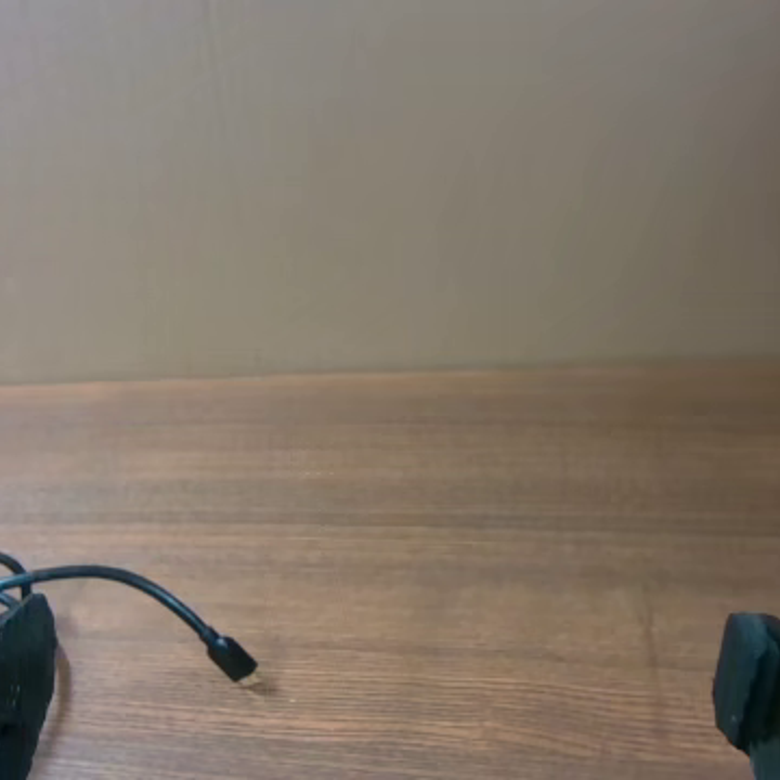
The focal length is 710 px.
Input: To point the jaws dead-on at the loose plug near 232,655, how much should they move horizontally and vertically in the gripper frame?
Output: 7.6 cm to the left, then 17.3 cm down.
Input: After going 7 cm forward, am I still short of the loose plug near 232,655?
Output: Yes.
